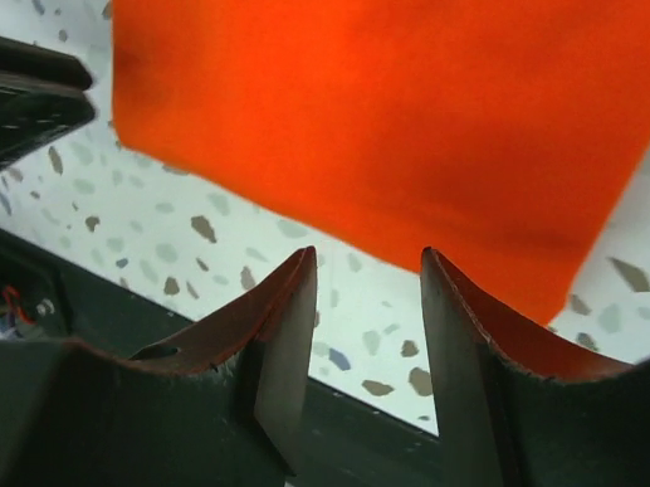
Prompt: Does the orange cloth at (x=446, y=71) lie closer than 1 in to the tips of the claw? True or false?
Response: false

